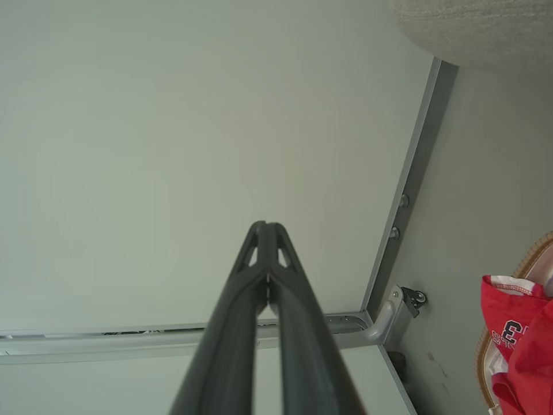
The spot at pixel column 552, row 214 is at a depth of 44.5 centimeters.
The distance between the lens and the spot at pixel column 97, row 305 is 78.5 centimeters.
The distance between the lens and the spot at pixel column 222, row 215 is 70.0 centimeters.
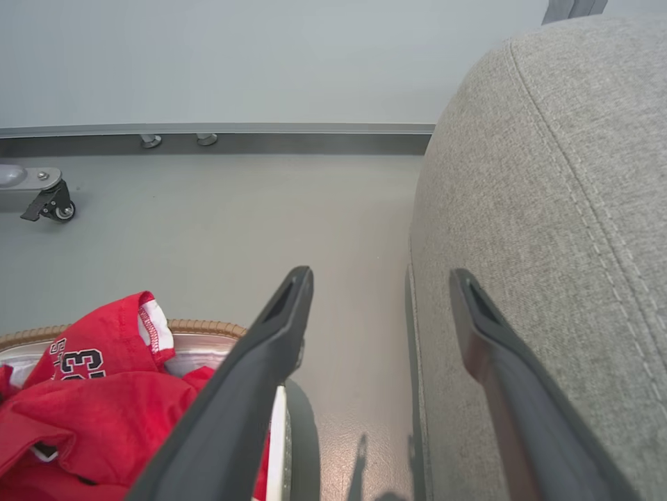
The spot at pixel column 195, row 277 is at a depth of 50.6 centimeters.
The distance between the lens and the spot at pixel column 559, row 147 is 14.9 centimeters.
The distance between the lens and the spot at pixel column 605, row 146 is 13.5 centimeters.
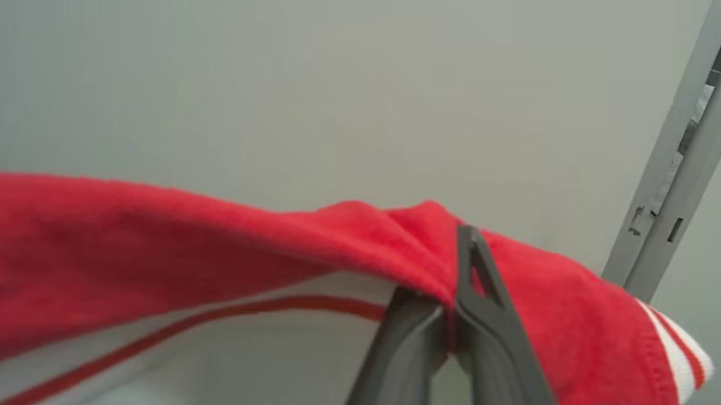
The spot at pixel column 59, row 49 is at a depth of 57.8 centimeters.
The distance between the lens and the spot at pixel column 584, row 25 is 47.5 centimeters.
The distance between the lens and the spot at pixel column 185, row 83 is 57.0 centimeters.
